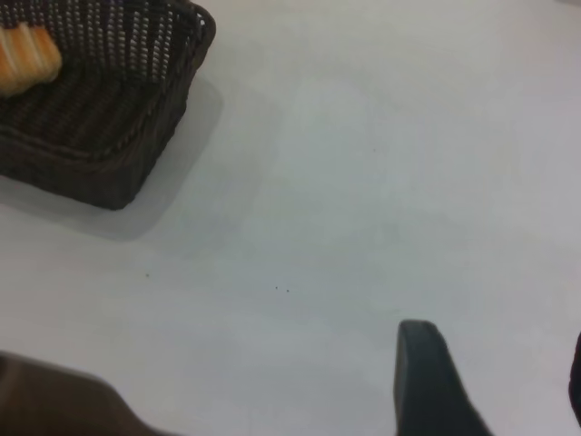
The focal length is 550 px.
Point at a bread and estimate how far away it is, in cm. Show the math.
Pixel: (31, 61)
Edges: (30, 27), (30, 85)
Apparent span = 85 - 27 = 58 px
Actual span ≈ 5.2 cm
Depth = focal length · actual span / apparent span = 550 · 5.2 / 58 = 49.3 cm
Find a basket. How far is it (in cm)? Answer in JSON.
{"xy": [85, 135], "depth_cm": 49.7}
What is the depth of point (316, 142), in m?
0.531
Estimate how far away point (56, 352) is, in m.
0.411
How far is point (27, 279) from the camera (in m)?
0.437
